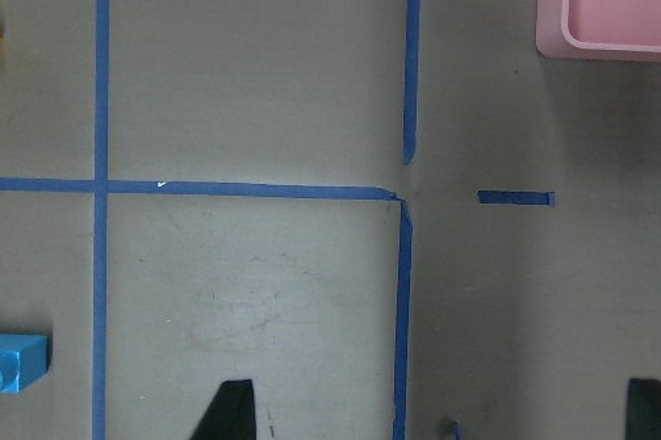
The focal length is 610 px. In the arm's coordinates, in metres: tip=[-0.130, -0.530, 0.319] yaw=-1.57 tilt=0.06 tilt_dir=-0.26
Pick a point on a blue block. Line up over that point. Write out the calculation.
Blue block: pixel (9, 361)
Where the gripper would land: (407, 225)
Error right in the picture ≈ -0.293 m
Error up in the picture ≈ -0.091 m
Picture right, in the arm's axes = (cos(yaw), sin(yaw)) = (cos(-1.57), sin(-1.57)) = (0.001, -1.000)
Picture up, in the arm's axes = (-sin(yaw), cos(yaw)) = (1.000, 0.001)
Move = error right × picture right + error up × picture up = -0.293 × (0.001, -1.000) + (-0.091) × (1.000, 0.001) = (-0.091, 0.293) m
Goal = tip + move = (-0.130, -0.530) + (-0.091, 0.293) = (-0.221, -0.237) m
Length of the move = √((-0.091)² + 0.293²) = 0.307 m
Already lined up (within 0.02 m)? 0.307 ≥ 0.02, so no
